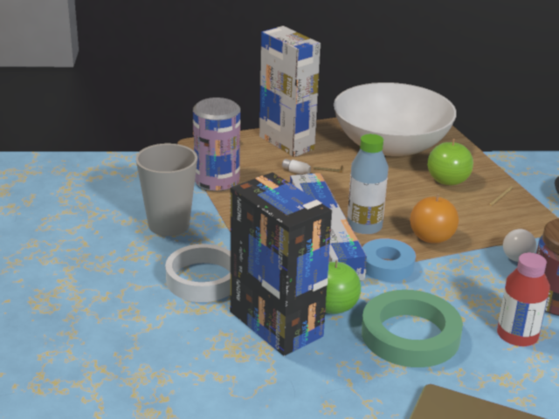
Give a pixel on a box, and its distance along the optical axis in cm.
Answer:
(288, 90), 144.7 cm

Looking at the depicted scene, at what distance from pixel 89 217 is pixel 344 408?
0.493 meters

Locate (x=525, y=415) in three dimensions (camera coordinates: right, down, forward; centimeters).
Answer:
(25.5, 21.5, 100.0)

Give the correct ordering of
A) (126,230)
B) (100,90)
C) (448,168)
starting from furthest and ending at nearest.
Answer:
(100,90)
(448,168)
(126,230)

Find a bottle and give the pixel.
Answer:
(524, 302)

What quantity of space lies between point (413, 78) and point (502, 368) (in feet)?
8.412

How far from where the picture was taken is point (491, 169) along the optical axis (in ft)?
4.841

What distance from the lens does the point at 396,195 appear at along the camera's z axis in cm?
139.9

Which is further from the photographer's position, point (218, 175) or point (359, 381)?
point (218, 175)

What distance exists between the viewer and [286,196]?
3.441 ft

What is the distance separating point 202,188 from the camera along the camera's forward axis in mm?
1398

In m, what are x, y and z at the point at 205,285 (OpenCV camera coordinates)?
(-0.089, 0.091, 1.160)

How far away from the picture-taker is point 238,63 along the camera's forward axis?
3616 millimetres

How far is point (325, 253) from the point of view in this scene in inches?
41.51

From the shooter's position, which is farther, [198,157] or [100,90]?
[100,90]

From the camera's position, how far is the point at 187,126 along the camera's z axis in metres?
3.156

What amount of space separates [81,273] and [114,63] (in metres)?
2.476

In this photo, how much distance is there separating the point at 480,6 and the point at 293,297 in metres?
3.450

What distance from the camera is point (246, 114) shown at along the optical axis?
3.242 m
